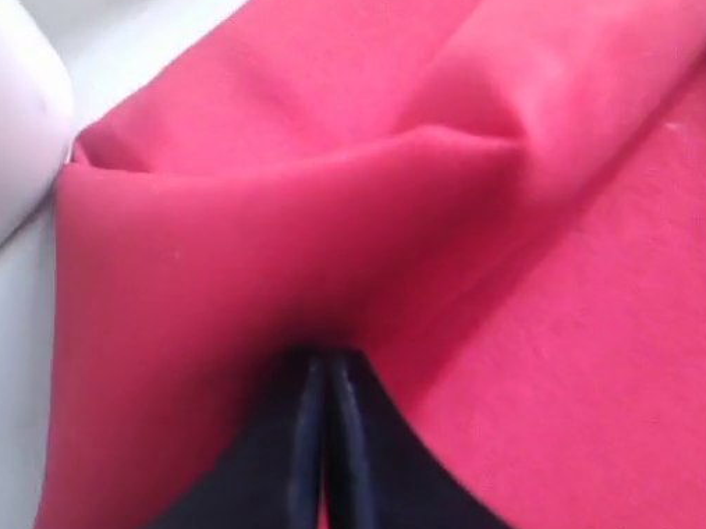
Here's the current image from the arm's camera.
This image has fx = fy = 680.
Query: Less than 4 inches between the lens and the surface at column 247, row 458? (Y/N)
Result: Y
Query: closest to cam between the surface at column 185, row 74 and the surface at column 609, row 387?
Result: The closer one is the surface at column 609, row 387.
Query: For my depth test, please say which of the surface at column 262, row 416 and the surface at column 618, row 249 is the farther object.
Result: The surface at column 618, row 249 is more distant.
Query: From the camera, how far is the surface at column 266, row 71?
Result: 8.0 inches.
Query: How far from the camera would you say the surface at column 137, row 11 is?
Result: The camera is 9.0 inches from the surface at column 137, row 11.
